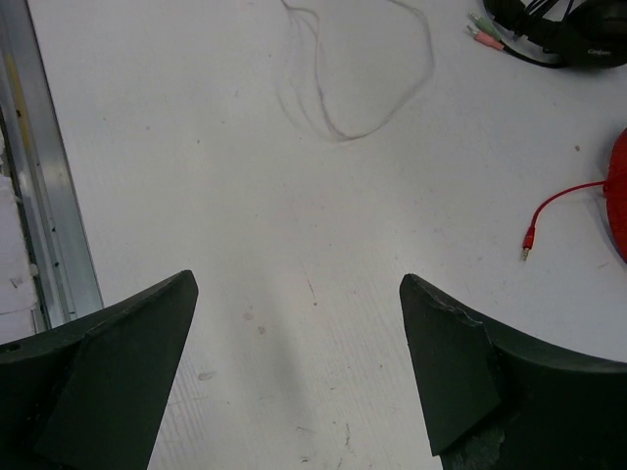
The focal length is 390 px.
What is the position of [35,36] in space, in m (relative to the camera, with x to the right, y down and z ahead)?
(-0.256, -0.188, 0.349)

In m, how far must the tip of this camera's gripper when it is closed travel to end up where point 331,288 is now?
0.174

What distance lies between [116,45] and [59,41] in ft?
0.159

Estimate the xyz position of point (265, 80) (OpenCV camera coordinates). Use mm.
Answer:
(-47, -154, 368)

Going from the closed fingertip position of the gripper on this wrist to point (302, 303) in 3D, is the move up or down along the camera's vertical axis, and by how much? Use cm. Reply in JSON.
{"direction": "down", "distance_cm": 3.4}

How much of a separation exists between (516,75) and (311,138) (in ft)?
0.822

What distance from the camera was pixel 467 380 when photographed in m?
0.088

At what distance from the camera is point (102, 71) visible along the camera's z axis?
0.345m

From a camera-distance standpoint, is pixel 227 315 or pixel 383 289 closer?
pixel 227 315

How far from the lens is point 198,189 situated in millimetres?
327

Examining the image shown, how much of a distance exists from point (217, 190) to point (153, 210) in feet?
0.178

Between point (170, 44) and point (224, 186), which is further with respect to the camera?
point (170, 44)

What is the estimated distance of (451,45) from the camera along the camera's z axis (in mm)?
418

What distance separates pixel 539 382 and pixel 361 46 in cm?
40.6

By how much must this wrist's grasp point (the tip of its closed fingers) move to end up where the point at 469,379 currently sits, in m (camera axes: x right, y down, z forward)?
(0.042, 0.015, -0.062)

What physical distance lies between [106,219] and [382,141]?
10.00 inches

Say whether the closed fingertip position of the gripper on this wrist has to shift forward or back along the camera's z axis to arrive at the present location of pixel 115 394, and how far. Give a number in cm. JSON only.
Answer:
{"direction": "back", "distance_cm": 5.9}

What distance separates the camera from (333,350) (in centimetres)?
30.6

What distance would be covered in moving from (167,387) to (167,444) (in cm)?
18.5

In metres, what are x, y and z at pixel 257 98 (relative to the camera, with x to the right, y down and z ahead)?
(-0.054, -0.135, 0.362)

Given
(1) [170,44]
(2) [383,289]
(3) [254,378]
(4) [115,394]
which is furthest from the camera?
(1) [170,44]

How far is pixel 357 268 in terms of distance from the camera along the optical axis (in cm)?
32.8

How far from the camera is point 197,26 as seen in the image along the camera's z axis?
37.5 cm

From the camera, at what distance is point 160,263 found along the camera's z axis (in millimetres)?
305

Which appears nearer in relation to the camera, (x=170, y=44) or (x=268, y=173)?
(x=268, y=173)

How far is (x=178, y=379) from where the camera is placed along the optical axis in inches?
11.13

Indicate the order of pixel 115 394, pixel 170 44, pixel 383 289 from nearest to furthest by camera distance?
pixel 115 394 < pixel 383 289 < pixel 170 44
